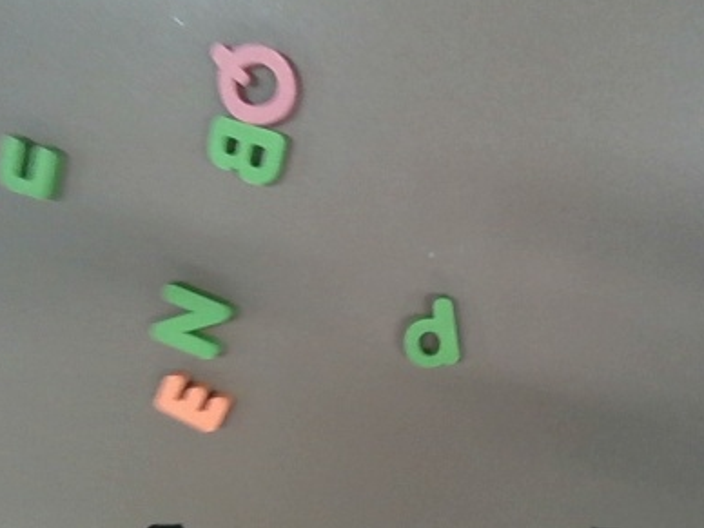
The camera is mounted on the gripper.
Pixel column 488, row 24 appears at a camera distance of 0.296m.
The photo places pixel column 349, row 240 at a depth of 0.327m.
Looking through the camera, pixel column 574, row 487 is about 0.340m away.
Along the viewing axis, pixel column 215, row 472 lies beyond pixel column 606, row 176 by 0.063m.
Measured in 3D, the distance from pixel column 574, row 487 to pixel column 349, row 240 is 0.168m.
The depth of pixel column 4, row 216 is 0.348m.
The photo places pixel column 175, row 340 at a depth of 0.344m.
